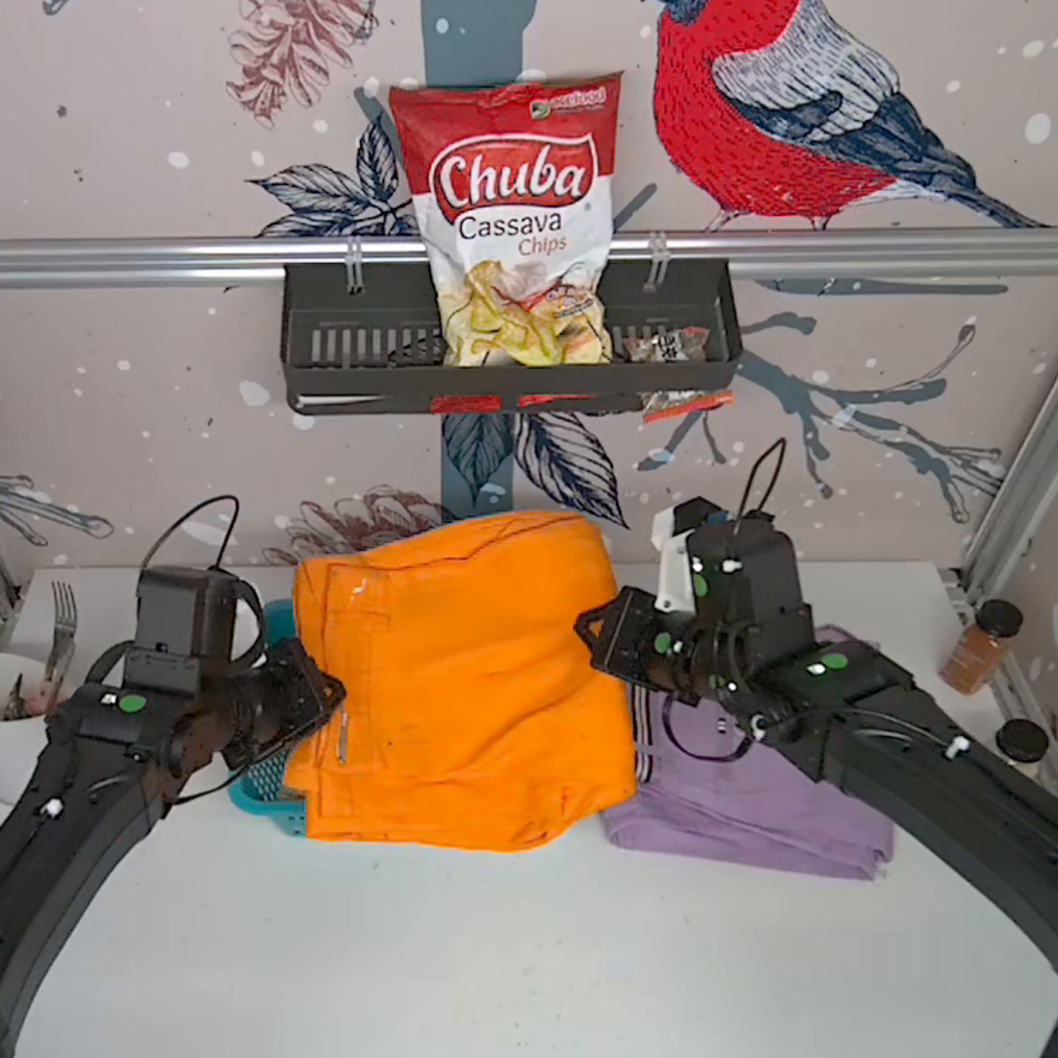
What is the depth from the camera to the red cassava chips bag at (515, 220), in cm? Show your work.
Physical size: about 16.0 cm
Opposite edges: (418, 220), (612, 220)
Apparent size = 612 - 418 = 194 px
Focal length: about 1030 px
Distance from the camera = focal length * physical size / apparent size = 1030 * 16.0 / 194 = 84.9 cm
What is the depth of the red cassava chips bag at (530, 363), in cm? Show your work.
Physical size: about 14.3 cm
Opposite edges: (448, 366), (612, 360)
Apparent size = sqrt((612 - 448)^2 + (366 - 360)^2) = 164 px
Distance from the camera = focal length * physical size / apparent size = 1030 * 14.3 / 164 = 89.8 cm
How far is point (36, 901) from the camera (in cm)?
49.6
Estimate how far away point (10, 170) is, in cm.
90.7
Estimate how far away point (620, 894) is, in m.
0.991
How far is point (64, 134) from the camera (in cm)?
89.4
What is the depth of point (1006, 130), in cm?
90.0
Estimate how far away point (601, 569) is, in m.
0.873
